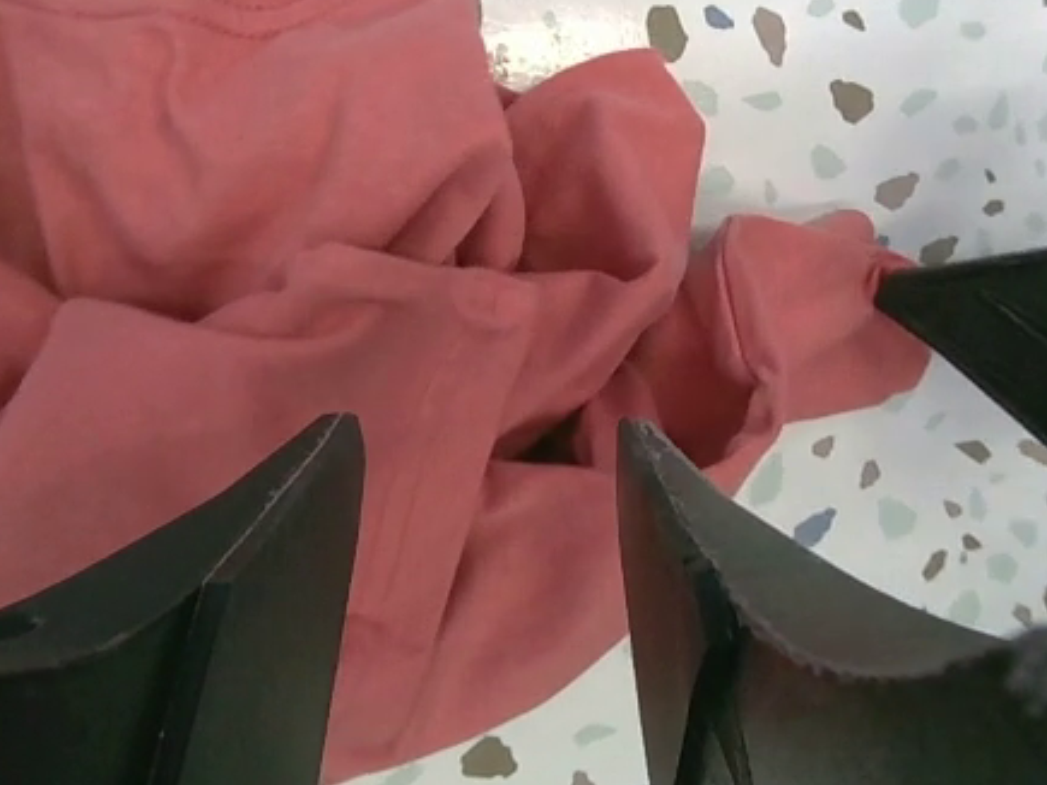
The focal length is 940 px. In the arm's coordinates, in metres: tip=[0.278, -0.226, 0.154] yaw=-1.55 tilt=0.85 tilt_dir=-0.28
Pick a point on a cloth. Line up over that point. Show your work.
Cloth: at (119, 203)
Going straight down, the gripper lands at: (396, 376)
Error right in the picture ≈ -0.060 m
Error up in the picture ≈ 0.039 m
Picture right, in the arm's axes = (cos(yaw), sin(yaw)) = (cos(-1.55), sin(-1.55)) = (0.021, -1.000)
Picture up, in the arm's axes = (-sin(yaw), cos(yaw)) = (1.000, 0.021)
Move = error right × picture right + error up × picture up = -0.060 × (0.021, -1.000) + 0.039 × (1.000, 0.021) = (0.038, 0.061) m
Target = tip + move = (0.278, -0.226) + (0.038, 0.061) = (0.316, -0.165) m
Length of the move = √(0.038² + 0.061²) = 0.072 m
Lined up to begin with (within 0.02 m)? 0.072 ≥ 0.02, so no
